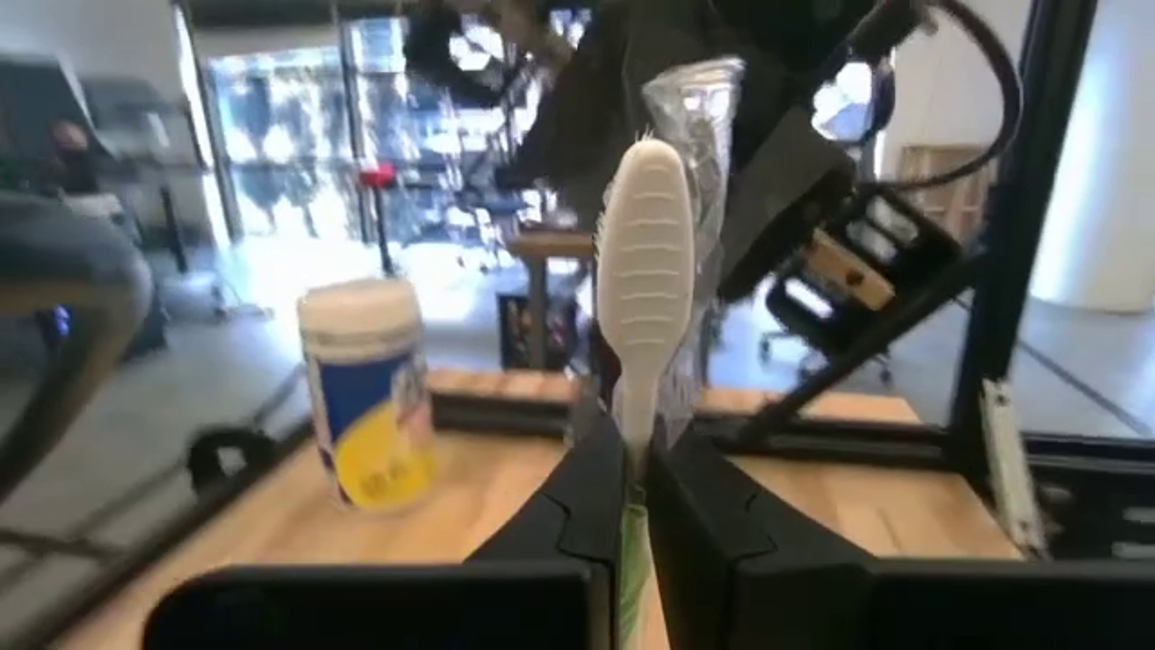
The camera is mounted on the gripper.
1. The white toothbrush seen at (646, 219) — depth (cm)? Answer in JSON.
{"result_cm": 8.7}
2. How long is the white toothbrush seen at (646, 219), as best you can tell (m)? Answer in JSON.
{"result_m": 0.053}
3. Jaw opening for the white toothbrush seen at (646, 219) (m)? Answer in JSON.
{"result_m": 0.015}
